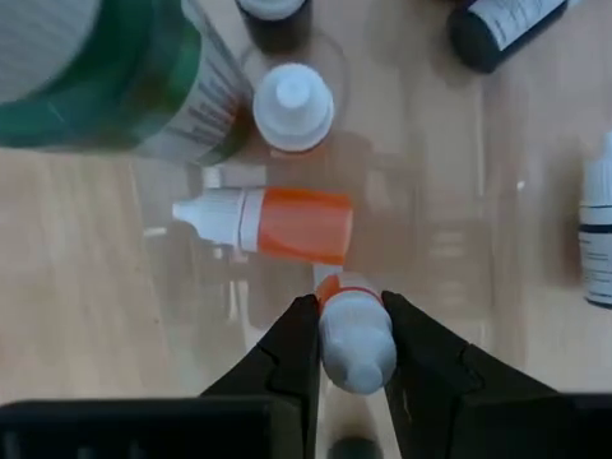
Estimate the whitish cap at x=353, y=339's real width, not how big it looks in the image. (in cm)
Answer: 1.3 cm
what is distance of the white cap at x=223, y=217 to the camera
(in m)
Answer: 0.113 m
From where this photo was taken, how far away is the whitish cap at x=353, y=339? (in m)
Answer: 0.075 m
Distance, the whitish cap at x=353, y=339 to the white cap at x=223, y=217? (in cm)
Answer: 5.5 cm
